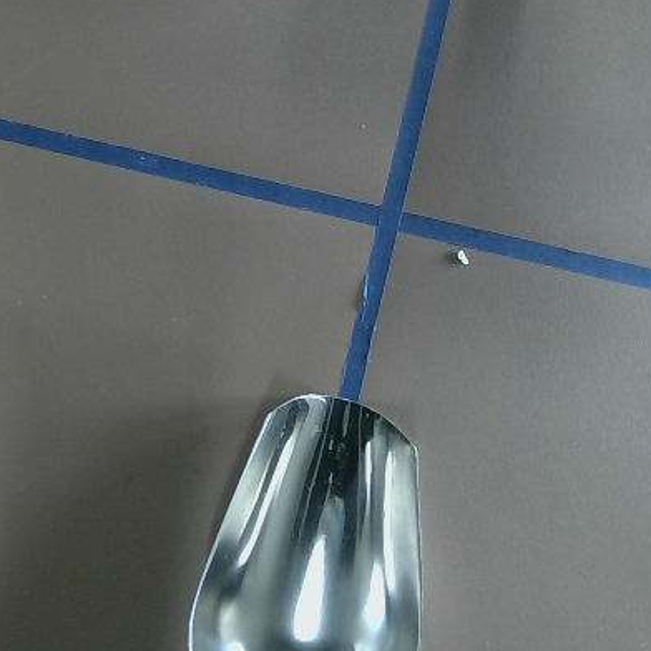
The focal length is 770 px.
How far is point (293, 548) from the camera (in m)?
0.336
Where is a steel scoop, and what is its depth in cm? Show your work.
Location: (306, 602)
Opposite edges: (215, 544), (419, 544)
Apparent size = 419 - 215 = 204 px
True size ≈ 9.1 cm
Depth = focal length × true size / apparent size = 770 × 9.1 / 204 = 34.3 cm
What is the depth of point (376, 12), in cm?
37.8
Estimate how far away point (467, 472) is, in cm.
36.4
